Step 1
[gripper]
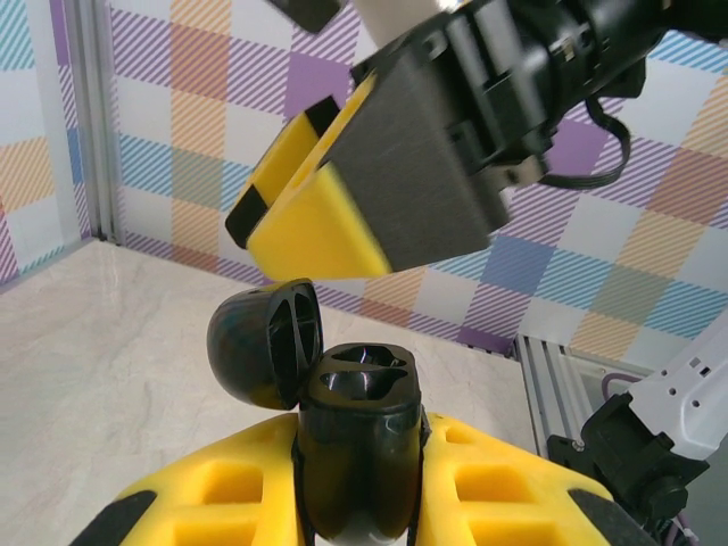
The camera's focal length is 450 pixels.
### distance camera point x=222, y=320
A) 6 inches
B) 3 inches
B

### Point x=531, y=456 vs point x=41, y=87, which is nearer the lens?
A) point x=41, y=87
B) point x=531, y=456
B

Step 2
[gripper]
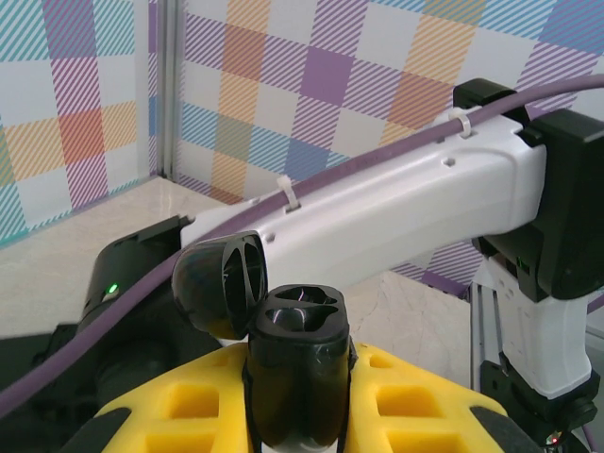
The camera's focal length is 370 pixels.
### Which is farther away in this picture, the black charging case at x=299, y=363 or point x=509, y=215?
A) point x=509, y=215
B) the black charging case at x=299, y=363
A

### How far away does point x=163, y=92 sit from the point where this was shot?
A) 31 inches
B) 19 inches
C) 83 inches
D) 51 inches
A

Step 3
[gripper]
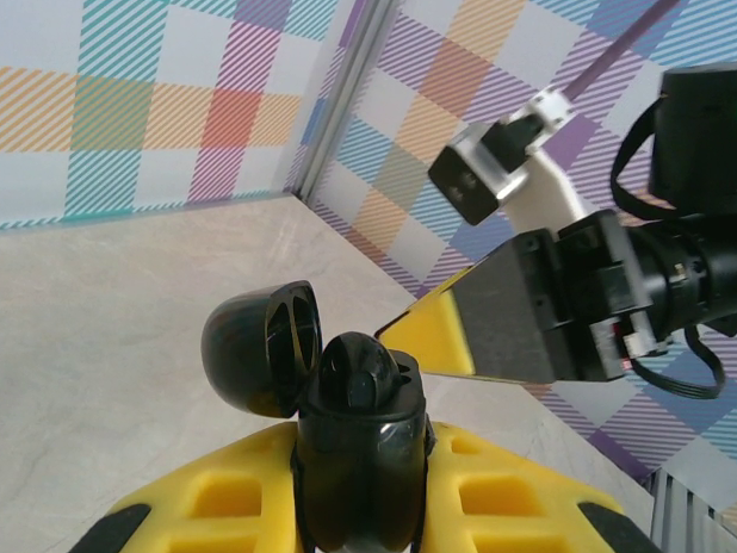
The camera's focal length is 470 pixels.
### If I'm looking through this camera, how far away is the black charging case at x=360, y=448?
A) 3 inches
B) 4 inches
A

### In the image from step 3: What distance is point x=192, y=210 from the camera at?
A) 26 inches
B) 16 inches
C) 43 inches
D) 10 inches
A

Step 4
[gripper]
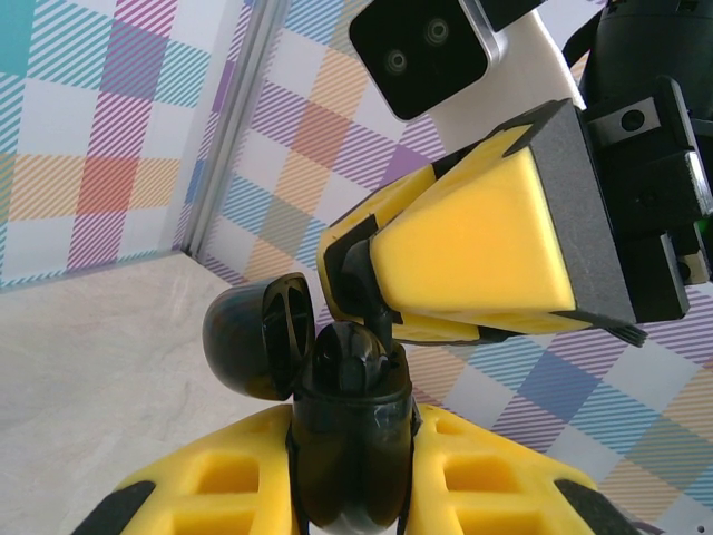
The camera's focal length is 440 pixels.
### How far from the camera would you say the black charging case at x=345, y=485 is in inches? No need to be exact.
3 inches

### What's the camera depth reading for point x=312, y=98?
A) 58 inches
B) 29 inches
B

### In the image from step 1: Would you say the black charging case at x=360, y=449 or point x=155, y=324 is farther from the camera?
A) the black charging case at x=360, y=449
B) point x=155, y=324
B

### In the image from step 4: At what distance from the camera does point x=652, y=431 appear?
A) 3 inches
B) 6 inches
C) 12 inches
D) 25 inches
D

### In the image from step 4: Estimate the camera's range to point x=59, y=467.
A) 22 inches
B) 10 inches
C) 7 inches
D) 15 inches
D

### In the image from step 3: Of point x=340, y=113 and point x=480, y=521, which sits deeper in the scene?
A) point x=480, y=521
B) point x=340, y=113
B

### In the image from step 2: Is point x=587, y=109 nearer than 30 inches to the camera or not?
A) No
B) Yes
B

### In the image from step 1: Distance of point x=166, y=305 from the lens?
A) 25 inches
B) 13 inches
A

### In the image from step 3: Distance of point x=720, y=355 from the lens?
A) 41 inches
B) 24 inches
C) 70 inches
B

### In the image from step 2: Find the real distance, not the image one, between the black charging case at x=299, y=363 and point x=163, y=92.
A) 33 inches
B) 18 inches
A

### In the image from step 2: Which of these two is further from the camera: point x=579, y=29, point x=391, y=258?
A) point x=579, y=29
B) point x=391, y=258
A

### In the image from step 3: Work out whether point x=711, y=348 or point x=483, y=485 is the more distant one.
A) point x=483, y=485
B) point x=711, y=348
B

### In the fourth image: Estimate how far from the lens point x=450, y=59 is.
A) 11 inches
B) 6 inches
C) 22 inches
B

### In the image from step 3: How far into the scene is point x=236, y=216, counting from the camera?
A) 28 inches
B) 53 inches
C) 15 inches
A

